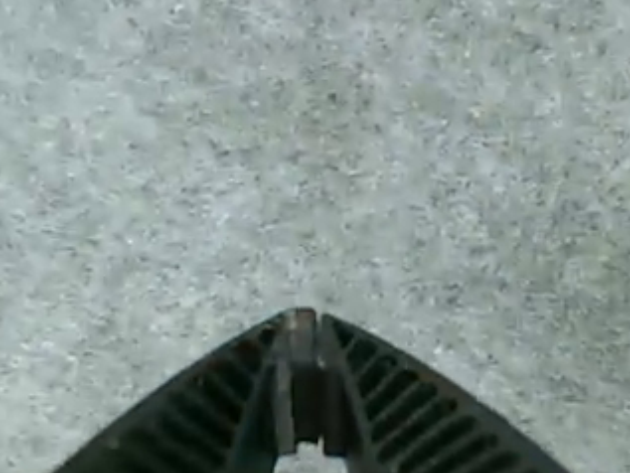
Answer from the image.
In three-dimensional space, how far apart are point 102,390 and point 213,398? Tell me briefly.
Straight-line distance, point 102,390 to point 213,398: 109mm.
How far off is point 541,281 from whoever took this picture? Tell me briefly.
Looking through the camera, point 541,281 is about 199mm away.
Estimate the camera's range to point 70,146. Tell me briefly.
Along the camera's viewing axis, point 70,146 is 203mm out.
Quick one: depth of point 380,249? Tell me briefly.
Looking through the camera, point 380,249 is about 201mm away.
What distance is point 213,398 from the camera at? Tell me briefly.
Seen from the camera, point 213,398 lies at a depth of 114mm.
